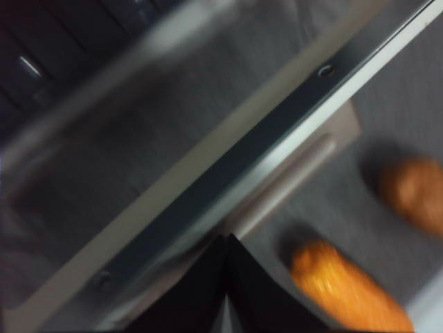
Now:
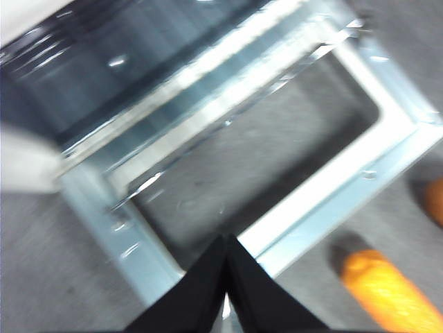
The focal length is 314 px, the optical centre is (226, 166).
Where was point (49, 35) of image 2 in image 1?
out of view
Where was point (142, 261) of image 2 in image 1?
hidden
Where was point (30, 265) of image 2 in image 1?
out of view
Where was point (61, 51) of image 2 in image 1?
out of view
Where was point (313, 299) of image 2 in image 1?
hidden
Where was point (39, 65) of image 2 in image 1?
out of view
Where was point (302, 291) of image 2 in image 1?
hidden
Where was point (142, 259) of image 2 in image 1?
hidden
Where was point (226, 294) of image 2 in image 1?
on the gripper
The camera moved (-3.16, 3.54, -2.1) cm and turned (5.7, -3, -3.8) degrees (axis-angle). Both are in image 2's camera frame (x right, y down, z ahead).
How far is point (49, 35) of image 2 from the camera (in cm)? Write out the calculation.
In image 1: out of view, so can't triangulate
Depth by eye ≈ 30.3 cm
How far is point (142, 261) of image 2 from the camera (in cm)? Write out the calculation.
In image 1: hidden, so can't triangulate
Depth by eye ≈ 24.8 cm
